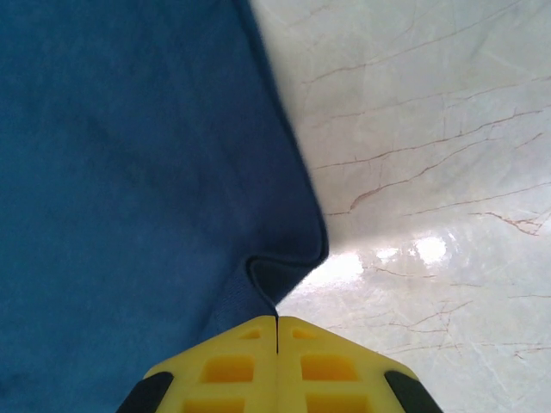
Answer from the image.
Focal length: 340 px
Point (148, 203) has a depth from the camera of 12.0 centimeters.
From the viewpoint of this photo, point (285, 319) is 8.6 centimeters away.
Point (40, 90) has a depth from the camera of 11.0 centimeters.
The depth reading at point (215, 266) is 12.5 centimeters.
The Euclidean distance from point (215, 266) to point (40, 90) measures 8.3 centimeters.
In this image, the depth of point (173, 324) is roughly 13.7 centimeters.
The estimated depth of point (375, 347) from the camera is 12.6 centimeters.
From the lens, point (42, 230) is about 12.9 centimeters away.
